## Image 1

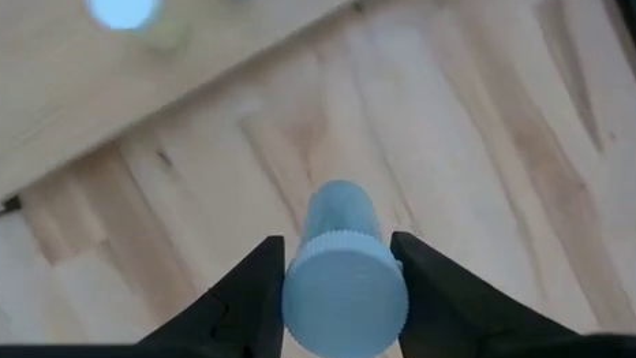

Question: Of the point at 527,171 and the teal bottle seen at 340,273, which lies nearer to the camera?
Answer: the teal bottle seen at 340,273

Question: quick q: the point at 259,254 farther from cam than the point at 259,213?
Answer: no

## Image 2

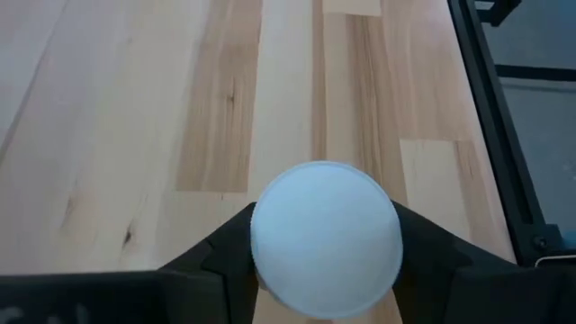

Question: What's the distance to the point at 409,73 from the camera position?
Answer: 193mm

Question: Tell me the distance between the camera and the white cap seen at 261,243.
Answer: 81mm

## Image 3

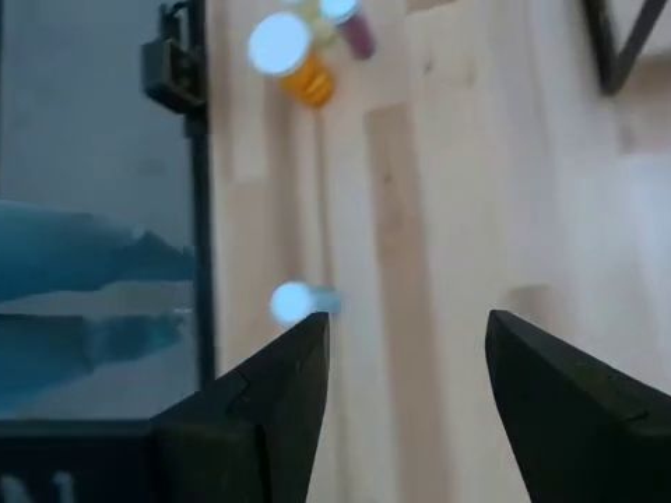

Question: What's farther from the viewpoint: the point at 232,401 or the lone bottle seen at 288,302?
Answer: the lone bottle seen at 288,302

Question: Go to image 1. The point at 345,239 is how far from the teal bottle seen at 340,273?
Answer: 7mm

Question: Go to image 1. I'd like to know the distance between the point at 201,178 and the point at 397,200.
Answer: 129mm

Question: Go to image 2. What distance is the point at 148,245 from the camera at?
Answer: 141mm

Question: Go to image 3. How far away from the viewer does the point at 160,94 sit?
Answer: 374mm

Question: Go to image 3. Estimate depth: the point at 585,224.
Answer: 294mm

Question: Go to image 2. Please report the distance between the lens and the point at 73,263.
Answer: 136mm

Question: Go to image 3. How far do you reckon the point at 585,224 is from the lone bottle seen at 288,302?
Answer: 205mm

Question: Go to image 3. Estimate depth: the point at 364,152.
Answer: 356mm

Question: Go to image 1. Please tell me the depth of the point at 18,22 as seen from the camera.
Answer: 226mm

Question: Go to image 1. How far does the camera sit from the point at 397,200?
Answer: 294mm

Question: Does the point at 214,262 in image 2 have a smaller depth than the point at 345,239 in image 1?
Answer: yes

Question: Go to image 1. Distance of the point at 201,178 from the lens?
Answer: 285mm

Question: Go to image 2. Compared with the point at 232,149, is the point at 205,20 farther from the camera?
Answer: yes

